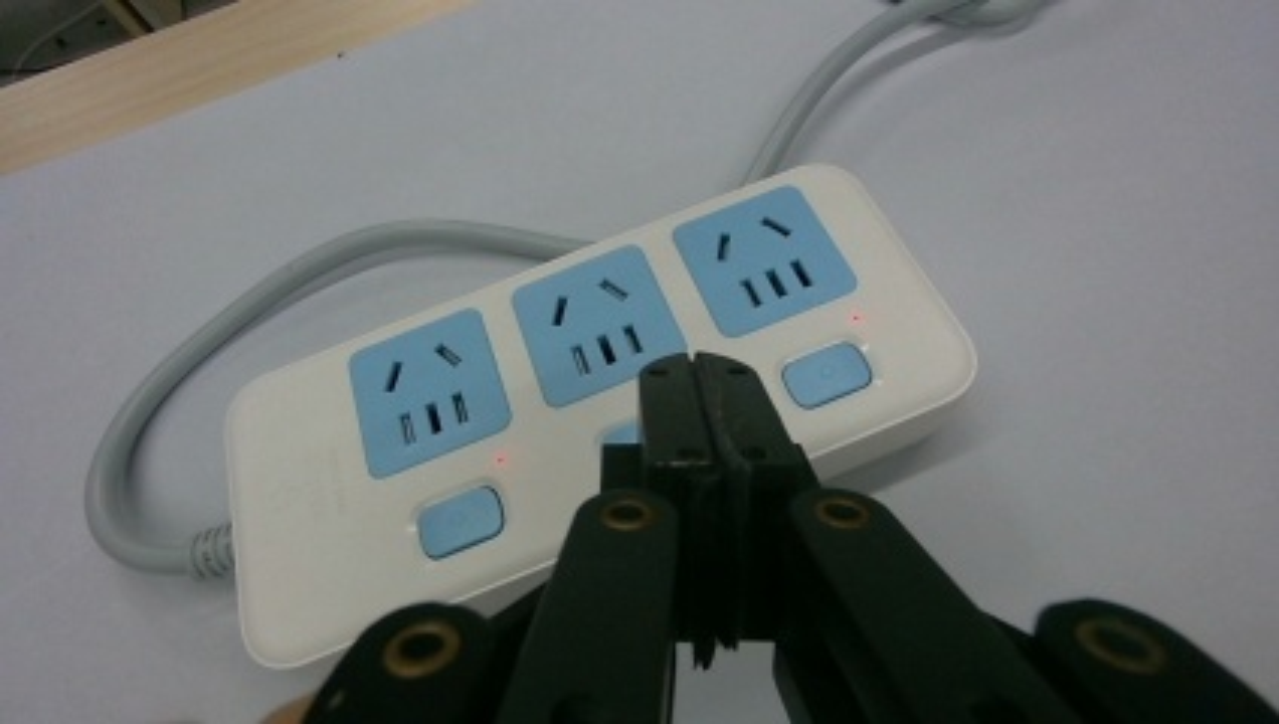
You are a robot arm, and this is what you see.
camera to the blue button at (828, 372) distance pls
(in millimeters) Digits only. 142
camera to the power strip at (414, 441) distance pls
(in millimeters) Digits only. 146
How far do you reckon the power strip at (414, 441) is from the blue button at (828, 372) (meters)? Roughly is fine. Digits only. 0.09
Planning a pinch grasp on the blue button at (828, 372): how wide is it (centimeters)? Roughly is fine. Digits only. 1
